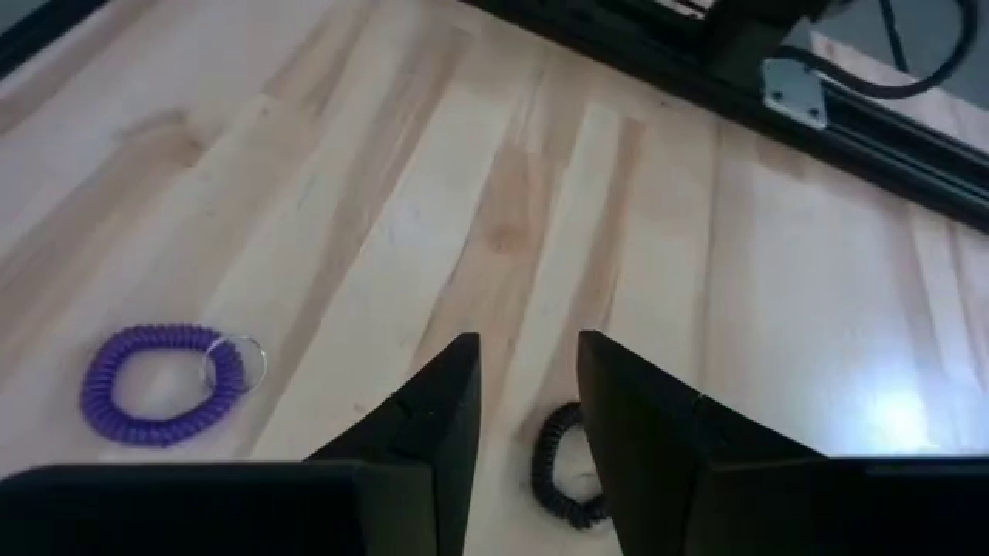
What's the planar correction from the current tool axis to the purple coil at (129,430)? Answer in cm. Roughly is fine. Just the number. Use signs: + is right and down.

-14, 6

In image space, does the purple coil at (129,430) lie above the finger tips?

no

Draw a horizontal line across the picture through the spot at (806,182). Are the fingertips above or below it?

below

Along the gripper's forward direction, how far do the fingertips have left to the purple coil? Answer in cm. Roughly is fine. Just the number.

6

